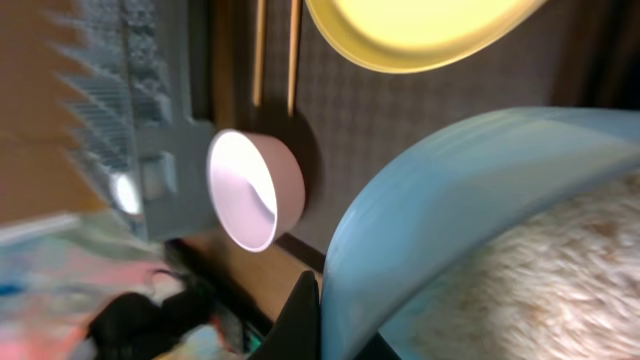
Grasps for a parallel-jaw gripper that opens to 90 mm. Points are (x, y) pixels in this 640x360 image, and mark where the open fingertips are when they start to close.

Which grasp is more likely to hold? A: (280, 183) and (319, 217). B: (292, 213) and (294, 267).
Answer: A

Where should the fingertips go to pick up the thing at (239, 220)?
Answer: [[274, 209], [277, 260]]

